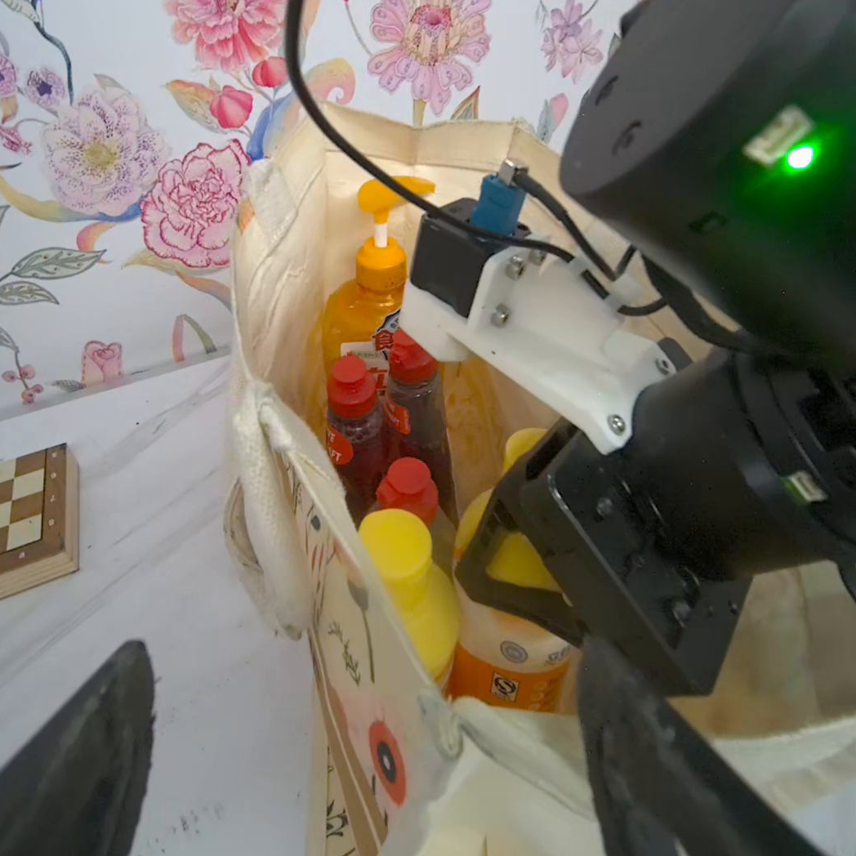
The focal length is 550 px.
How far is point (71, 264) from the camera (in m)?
0.585
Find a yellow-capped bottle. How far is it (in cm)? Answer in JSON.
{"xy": [394, 531], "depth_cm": 22.0}
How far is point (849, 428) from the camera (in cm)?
11.5
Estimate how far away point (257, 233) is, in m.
0.291
